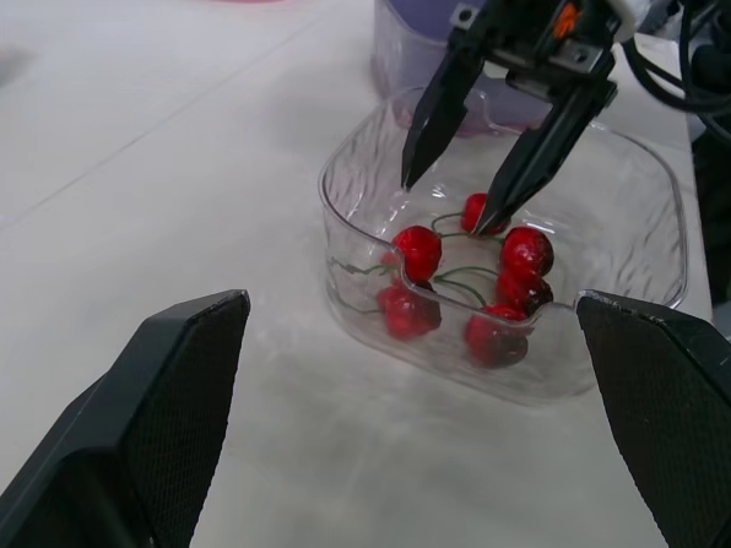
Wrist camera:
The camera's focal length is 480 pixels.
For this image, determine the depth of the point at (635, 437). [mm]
79 millimetres
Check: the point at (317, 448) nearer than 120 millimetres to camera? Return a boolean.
false
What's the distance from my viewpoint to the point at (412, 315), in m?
0.234 metres
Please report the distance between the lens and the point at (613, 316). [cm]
8.7 centimetres
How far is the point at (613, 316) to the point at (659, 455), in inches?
1.0 inches
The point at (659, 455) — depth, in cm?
7.3 centimetres
